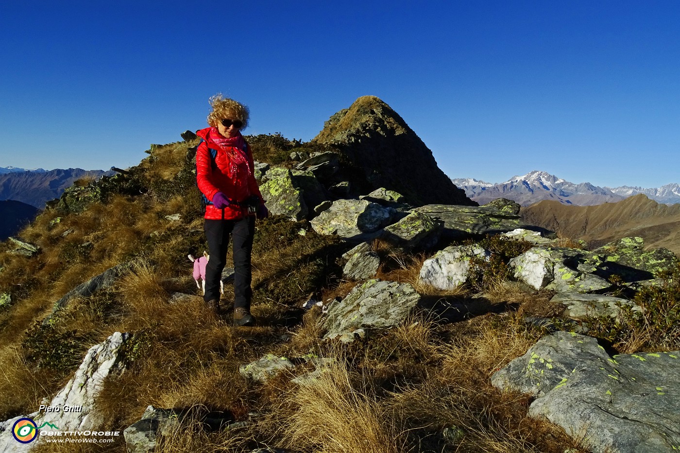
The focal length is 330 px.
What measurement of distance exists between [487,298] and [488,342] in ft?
5.66

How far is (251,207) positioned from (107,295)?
13.3 feet

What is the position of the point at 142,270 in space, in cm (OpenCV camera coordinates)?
(-436, 98, 730)

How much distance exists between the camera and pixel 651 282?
236 inches

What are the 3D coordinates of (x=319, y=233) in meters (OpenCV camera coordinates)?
(-0.62, 0.20, 9.91)

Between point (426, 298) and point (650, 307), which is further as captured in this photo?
point (426, 298)

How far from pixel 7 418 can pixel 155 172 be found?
588 inches

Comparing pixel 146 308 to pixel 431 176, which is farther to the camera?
pixel 431 176

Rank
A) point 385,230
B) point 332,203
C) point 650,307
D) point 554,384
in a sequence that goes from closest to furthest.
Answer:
1. point 554,384
2. point 650,307
3. point 385,230
4. point 332,203

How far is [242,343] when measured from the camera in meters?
5.33

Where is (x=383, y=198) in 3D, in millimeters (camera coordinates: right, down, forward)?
(1743, -1117, 13102)

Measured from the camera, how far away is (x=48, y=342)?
5.48 metres

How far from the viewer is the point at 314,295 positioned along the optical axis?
746cm

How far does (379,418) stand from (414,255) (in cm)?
564

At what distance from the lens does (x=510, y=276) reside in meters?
6.77

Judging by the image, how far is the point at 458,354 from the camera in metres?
4.57

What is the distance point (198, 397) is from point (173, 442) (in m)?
0.79

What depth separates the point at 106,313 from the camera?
21.1 feet

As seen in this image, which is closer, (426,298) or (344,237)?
(426,298)

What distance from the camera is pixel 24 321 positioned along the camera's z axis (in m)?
8.14

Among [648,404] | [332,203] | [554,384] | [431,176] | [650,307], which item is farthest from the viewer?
[431,176]

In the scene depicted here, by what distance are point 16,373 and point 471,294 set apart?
7.70m

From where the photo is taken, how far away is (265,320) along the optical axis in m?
6.30
